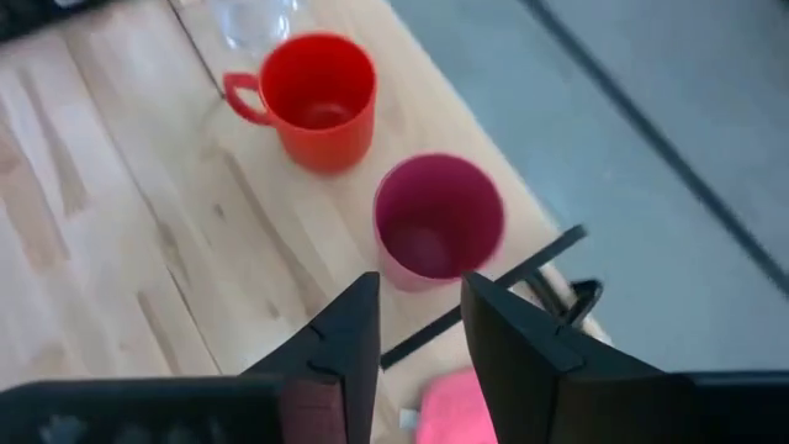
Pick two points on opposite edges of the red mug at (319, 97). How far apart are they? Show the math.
Physical span ≈ 9.8 cm
Endpoints: (268, 55), (370, 140)
Apparent span = √((370 − 268)² + (140 − 55)²) = 133 px
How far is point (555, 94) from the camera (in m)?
1.601
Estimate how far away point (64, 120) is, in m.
0.524
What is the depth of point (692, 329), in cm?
134.7
